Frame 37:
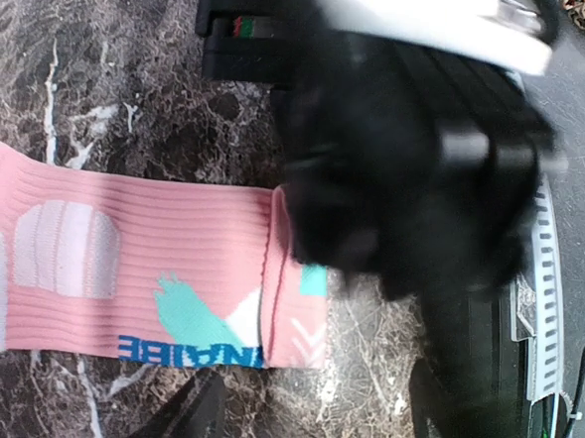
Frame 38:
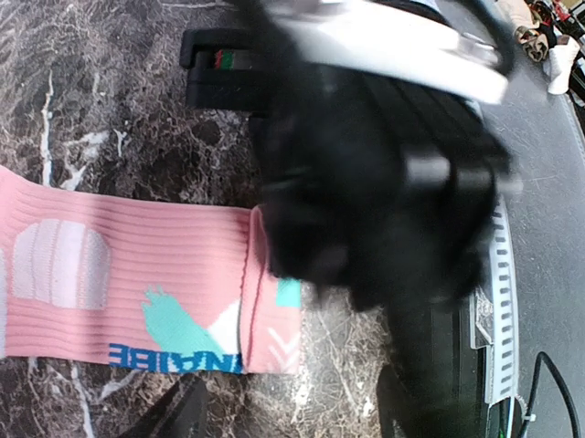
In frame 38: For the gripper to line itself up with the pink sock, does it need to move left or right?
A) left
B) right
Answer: A
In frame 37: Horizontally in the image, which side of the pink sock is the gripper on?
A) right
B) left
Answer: A
